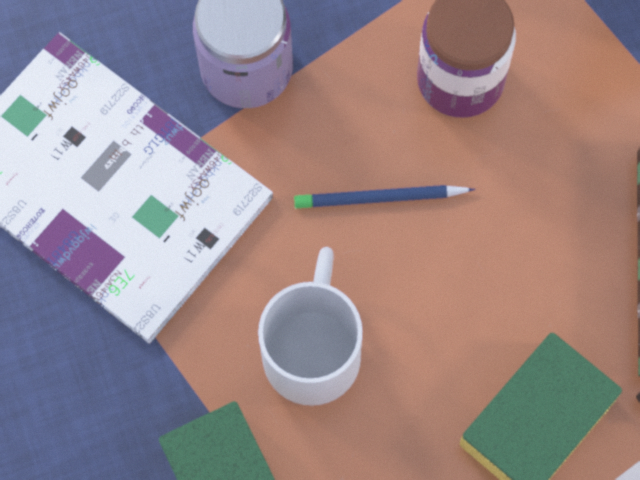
Question: How far do you reckon the jar at (465, 55) is from the book at (115, 188)? Roughly is fine.
Answer: Roughly 29 cm

Question: does the camera sit more than 90 cm from the spot at pixel (187, 255)
Yes or no?
Answer: Yes

Question: please estimate depth for the sponge at (540, 413)
Roughly is fine.
Answer: Roughly 123 cm

Question: How far away from the viewer does the mug at (311, 339) sit? Roughly is fine.
Answer: Roughly 128 cm

Question: how far away is the sponge at (540, 413) from the mug at (311, 339)
Roughly is fine.
Answer: Roughly 18 cm

Question: So how far away from us is the book at (115, 188) in this picture? Roughly is fine.
Answer: Roughly 130 cm

Question: what is distance of the jar at (465, 55) to the camera
Roughly is fine.
Answer: Roughly 123 cm

Question: How far away from the viewer does the spot at pixel (53, 119) sit? Roughly is fine.
Answer: Roughly 132 cm

